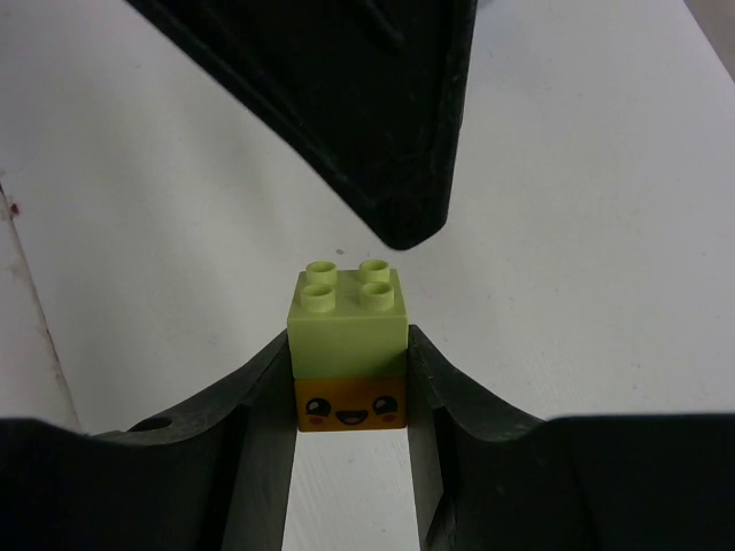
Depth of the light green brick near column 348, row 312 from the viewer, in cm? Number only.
12.1
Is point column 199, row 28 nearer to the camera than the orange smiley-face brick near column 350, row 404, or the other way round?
point column 199, row 28
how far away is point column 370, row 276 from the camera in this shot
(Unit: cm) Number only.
13.5
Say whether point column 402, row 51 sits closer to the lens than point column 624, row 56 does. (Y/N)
Y.
